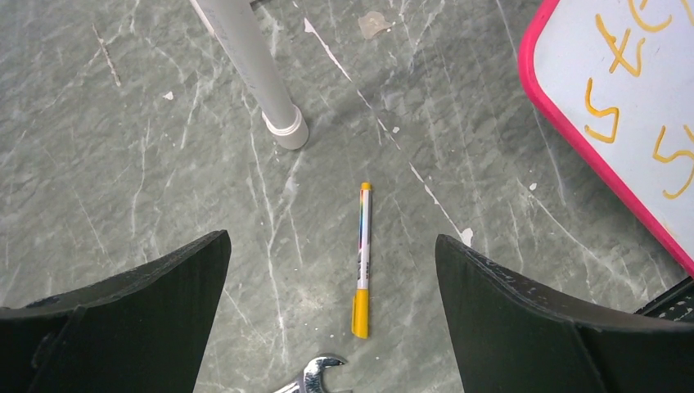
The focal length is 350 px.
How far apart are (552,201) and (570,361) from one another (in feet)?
1.026

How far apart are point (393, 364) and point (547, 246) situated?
175 mm

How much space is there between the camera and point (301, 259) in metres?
0.338

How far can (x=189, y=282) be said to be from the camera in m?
0.111

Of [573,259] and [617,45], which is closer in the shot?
[617,45]

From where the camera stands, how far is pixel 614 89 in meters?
0.207

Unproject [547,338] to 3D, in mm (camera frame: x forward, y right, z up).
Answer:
(66, 38, -26)

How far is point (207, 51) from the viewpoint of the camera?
1.341ft

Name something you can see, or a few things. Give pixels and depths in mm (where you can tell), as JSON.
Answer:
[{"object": "steel wrench", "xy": [315, 377]}, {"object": "capped yellow marker", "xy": [362, 260], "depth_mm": 323}]

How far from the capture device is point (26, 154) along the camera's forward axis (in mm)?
398

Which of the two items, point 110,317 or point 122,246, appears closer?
point 110,317

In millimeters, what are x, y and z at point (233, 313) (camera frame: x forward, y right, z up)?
(331, -106, -108)

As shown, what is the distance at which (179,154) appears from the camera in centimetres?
37.9

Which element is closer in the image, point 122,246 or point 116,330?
point 116,330

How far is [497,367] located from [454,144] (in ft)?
0.953

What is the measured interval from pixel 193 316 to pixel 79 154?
0.382m

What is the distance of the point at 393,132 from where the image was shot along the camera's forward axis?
0.361m

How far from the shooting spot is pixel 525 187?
33.5 centimetres
